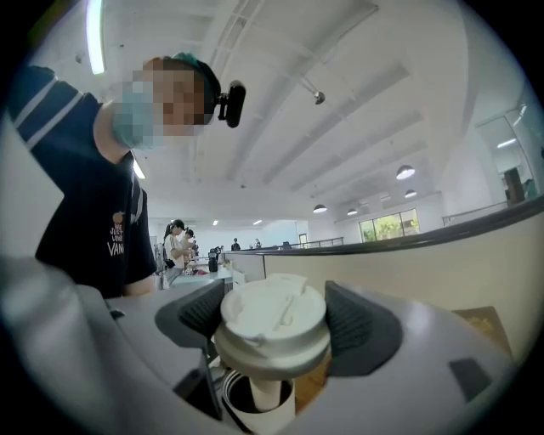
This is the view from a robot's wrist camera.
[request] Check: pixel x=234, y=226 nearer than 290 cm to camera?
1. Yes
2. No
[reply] 2.
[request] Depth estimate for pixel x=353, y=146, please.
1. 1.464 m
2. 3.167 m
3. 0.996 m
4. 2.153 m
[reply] 2.
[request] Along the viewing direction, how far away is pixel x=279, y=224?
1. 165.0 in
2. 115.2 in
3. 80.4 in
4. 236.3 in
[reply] 4.
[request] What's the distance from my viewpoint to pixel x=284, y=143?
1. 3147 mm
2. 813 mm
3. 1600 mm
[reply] 1.
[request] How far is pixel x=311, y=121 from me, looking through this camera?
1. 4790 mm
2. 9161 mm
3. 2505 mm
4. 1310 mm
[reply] 3.
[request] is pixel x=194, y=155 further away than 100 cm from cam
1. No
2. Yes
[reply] 2.
